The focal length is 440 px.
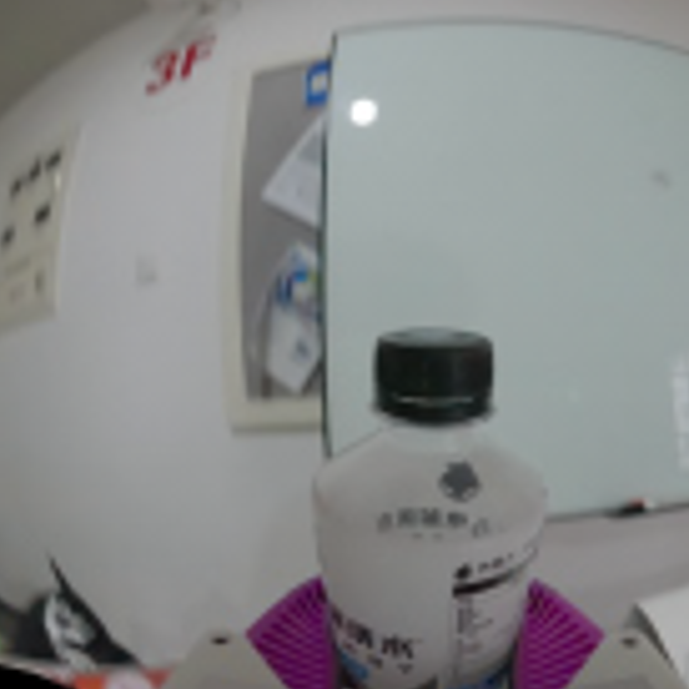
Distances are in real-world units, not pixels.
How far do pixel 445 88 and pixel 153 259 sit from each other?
0.894m

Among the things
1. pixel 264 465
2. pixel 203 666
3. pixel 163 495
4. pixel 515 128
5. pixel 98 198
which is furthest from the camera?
pixel 98 198

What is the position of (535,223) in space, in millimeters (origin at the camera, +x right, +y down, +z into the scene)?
(260, -178, 563)

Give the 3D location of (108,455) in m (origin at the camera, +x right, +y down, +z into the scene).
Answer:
(-0.744, 0.305, 1.181)

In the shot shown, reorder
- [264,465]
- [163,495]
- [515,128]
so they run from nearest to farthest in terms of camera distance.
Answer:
[515,128], [264,465], [163,495]

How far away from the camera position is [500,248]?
56.8cm

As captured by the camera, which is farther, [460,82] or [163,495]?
[163,495]

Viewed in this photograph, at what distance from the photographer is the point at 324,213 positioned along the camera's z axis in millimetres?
637

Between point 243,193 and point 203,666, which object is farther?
point 243,193

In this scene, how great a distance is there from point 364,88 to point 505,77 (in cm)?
24.0

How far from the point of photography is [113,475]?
1.175 meters

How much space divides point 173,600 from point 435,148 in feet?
4.457

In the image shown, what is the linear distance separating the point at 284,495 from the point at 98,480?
66.7 cm

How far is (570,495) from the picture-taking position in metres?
0.494

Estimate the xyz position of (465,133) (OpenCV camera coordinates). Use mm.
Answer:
(171, -335, 612)

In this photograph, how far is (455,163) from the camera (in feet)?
1.986

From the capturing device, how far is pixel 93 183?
1249 millimetres

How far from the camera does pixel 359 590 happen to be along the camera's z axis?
0.285ft

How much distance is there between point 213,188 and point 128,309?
1.361ft

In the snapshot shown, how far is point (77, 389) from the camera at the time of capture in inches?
47.94

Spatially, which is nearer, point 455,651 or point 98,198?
point 455,651

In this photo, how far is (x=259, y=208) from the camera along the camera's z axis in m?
1.073

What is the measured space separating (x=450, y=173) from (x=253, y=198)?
0.624m
